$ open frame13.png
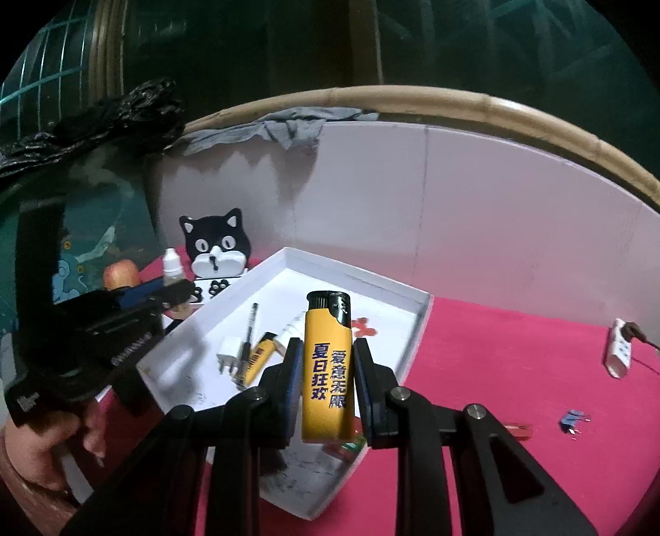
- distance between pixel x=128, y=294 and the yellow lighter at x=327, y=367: 166 mm
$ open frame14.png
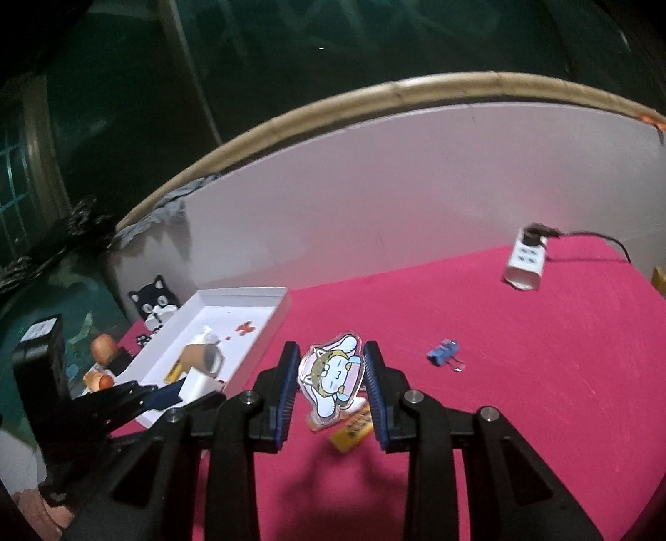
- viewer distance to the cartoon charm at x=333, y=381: 108 mm
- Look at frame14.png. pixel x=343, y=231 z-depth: 412 mm
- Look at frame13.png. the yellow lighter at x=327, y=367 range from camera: 109 mm
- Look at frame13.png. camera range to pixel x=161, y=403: 197 mm
